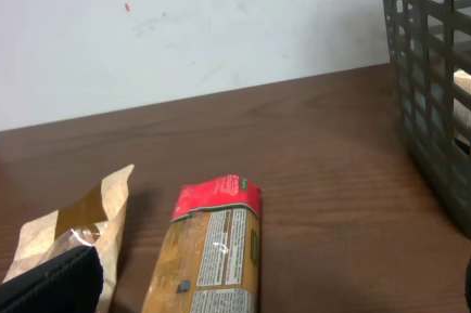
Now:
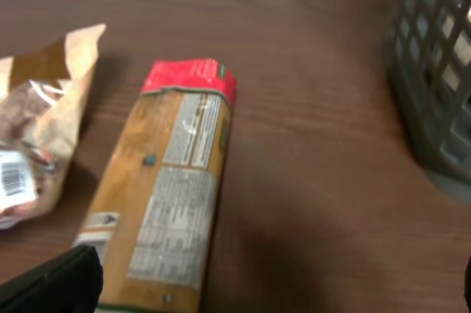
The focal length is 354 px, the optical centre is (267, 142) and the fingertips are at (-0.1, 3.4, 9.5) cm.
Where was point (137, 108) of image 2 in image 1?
[169, 236]
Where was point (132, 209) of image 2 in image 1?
out of view
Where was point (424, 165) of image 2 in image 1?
out of view
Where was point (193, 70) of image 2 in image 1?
[217, 189]
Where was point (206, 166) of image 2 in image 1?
[240, 282]
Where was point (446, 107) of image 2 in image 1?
[467, 170]
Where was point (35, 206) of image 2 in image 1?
out of view
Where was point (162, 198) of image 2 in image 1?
out of view
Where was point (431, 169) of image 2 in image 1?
out of view
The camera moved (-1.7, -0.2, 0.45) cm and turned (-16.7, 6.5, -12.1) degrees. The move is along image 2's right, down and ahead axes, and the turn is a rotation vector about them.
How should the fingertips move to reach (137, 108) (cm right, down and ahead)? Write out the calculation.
In image 1: (169, 236)
Lens distortion: small
With the camera's turn undone = (169, 236) rotated by (16.7, -6.5, 12.1) degrees = (120, 106)
Disparity in x = 120 - 137 = -17 px
Pixels from centre = 120 - 267 = -147 px
Depth = (focal length · move right - pixels from centre · move ahead) / disparity = (354 · (-1.7) - (-147) · 0.45) / (-17) = (-601.8 - (-66.15)) / (-17) = -535.65 / (-17) = 31.5 cm
Right of the camera = (x - centre x) · depth / focal length = (137 - 267) · 31.5 / 354 = -11.6 cm
Down from the camera = (y - centre y) · depth / focal length = (108 - 142) · 31.5 / 354 = -3.0 cm
From the fingertips = (right, down, depth) - fingertips = (-11.6, -3.0, 31.5) - (-0.1, 3.4, 9.5) = (-11.5, -6.4, 22.0) cm
Between the fingers? no
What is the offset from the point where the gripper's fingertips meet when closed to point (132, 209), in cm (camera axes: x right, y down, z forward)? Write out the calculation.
In image 1: out of view, so can't triangulate
Estimated depth ≈ 23.3 cm
Right of the camera = (x - centre x) · depth / focal length = (132 - 267) · 23.3 / 354 = -8.9 cm
Down from the camera = (y - centre y) · depth / focal length = (209 - 142) · 23.3 / 354 = 4.4 cm
From the fingertips = (right, down, depth) - fingertips = (-8.9, 4.4, 23.3) - (-0.1, 3.4, 9.5) = (-8.8, 1.0, 13.8) cm
Between the fingers? no
